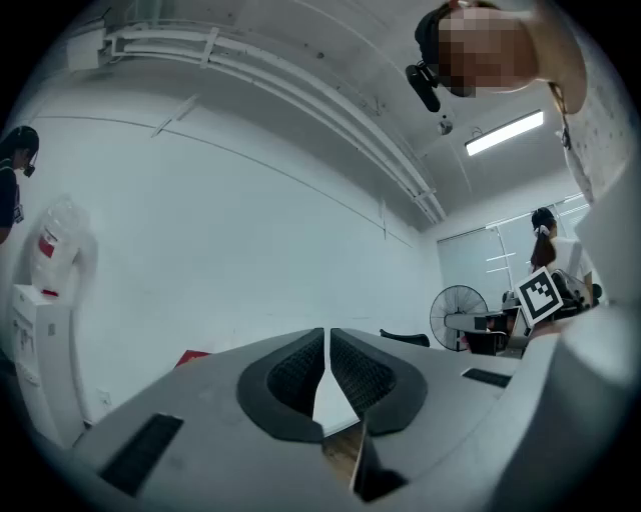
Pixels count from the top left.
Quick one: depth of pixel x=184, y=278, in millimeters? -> 622
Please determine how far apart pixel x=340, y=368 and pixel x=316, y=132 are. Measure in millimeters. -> 2020
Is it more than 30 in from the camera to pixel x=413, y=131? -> Yes
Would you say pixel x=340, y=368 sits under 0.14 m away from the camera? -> Yes
